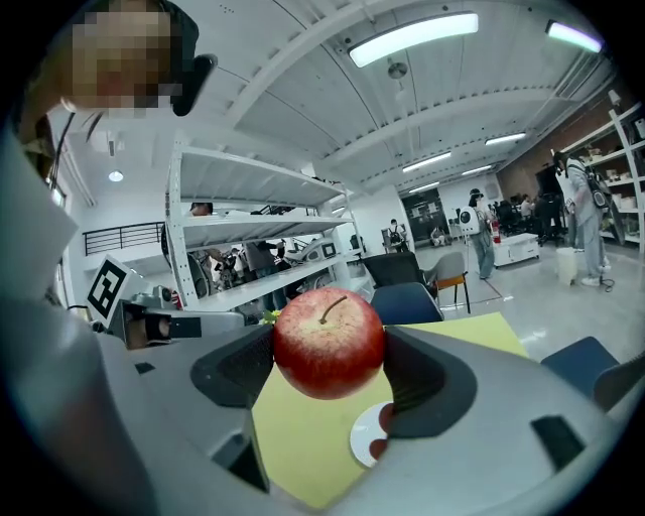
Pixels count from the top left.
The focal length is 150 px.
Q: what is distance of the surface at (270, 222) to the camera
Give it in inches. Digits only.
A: 38.7
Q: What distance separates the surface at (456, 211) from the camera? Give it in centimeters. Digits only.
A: 440.1
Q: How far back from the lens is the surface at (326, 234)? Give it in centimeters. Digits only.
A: 245.9
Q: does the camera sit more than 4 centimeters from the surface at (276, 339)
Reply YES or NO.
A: YES
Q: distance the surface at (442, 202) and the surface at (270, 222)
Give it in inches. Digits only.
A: 242.8
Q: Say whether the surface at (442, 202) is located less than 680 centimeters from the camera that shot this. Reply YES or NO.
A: YES
